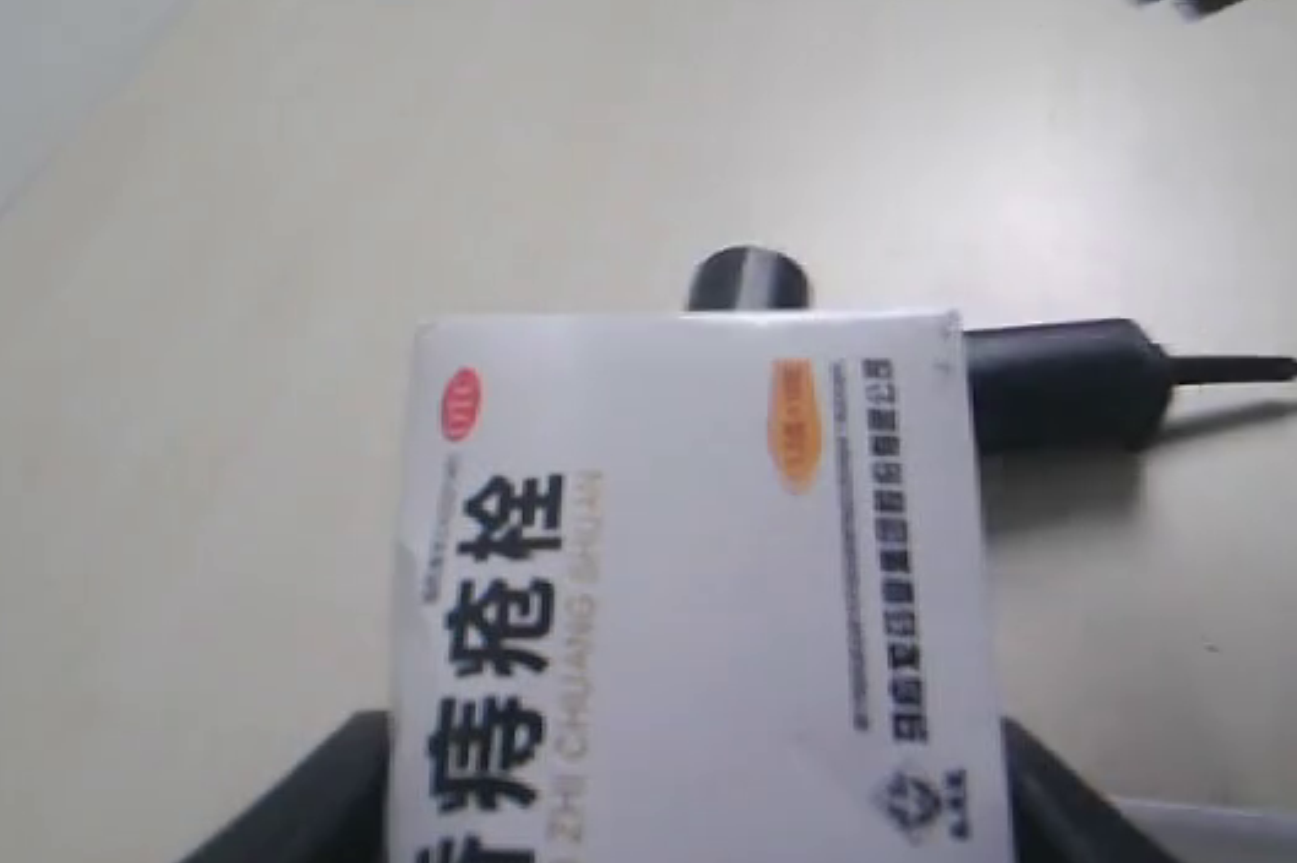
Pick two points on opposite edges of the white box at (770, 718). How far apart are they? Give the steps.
Actual size ≈ 4.8 cm
Endpoints: (390, 725), (996, 715)
Apparent size = sqrt((996 - 390)^2 + (725 - 715)^2) = 606 px
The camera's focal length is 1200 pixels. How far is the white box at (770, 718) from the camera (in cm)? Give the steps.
Depth = focal length * actual size / apparent size = 1200 * 4.8 / 606 = 9.5 cm
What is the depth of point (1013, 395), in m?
0.348
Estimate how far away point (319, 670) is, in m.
0.335
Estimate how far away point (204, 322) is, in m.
0.446
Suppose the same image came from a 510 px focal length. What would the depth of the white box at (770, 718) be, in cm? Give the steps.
Depth = focal length * actual size / apparent size = 510 * 4.8 / 606 = 4.0 cm
